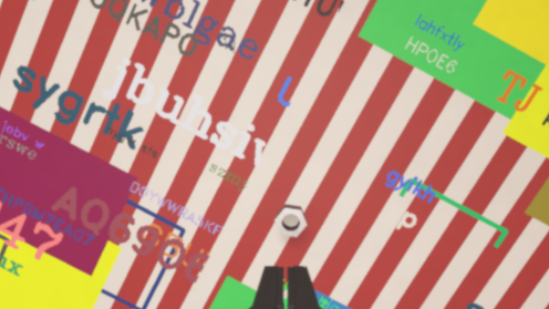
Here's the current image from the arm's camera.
**Question:** How much is the distance from the nut at pixel (290, 229) to pixel (343, 59) in centimeters? Number only.
**Answer:** 10.0

**Question:** Does the gap between the lens and pixel (265, 120) exceed 60 cm? Answer yes or no.
**Answer:** No

**Question:** the depth at the nut at pixel (290, 229) in centimeters? Number only.
**Answer:** 23.7

**Question:** What's the depth to pixel (314, 182) in centimeters? Number only.
**Answer:** 23.8

**Question:** Give the 3D distance separating pixel (28, 138) and pixel (265, 120). I need it in centimeters. Number only.
**Answer:** 14.0

**Question:** Checking: how far is pixel (128, 302) from my camera right now in centimeters? Number only.
**Answer:** 25.7

